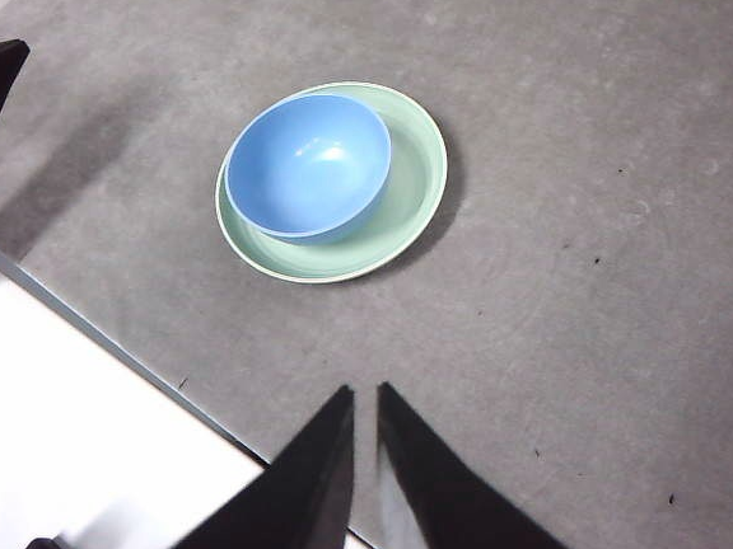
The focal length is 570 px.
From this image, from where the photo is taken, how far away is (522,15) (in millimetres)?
541

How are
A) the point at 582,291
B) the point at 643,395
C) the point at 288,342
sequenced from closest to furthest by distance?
1. the point at 643,395
2. the point at 582,291
3. the point at 288,342

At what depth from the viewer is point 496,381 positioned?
1.323 ft

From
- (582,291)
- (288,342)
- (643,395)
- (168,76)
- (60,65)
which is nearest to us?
(643,395)

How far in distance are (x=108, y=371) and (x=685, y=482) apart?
42.2 centimetres

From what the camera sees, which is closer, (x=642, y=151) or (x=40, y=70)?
(x=642, y=151)

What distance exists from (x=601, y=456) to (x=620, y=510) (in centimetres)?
3.2

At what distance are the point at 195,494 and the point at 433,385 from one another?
0.186m

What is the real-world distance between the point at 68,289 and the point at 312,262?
0.735 ft

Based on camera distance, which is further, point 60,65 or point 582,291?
point 60,65

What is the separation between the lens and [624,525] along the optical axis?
13.94 inches

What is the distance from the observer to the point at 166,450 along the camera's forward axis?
429mm

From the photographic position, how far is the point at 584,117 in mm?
481

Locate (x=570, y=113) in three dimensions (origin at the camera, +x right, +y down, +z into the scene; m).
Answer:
(0.172, -0.136, 0.484)

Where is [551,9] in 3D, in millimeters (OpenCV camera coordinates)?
(173, -248, 537)

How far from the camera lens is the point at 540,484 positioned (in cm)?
37.2

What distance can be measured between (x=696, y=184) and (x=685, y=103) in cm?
7.8

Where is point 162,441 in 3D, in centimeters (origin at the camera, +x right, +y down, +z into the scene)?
(-15.3, 12.5, 43.2)

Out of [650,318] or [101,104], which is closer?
[650,318]

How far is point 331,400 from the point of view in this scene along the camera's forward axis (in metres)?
0.114

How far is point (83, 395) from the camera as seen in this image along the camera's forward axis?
1.513ft

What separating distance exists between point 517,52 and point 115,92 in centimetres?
41.0

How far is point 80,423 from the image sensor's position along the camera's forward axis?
451mm
